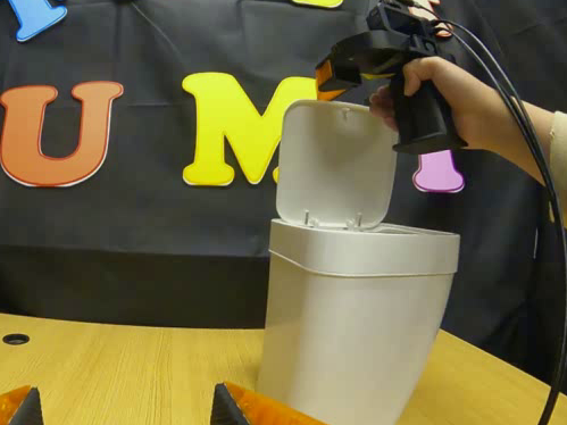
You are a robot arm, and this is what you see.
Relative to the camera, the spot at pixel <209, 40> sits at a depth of 833 mm.
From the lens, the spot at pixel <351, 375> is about 346 mm away.
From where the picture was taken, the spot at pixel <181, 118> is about 796 mm away.
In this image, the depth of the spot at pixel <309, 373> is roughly 345 mm.
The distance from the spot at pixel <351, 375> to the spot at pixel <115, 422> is 284 mm.
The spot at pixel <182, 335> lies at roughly 670 mm from the camera.
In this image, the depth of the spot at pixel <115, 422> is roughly 335 mm.
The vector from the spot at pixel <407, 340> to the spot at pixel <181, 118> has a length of 694 mm.
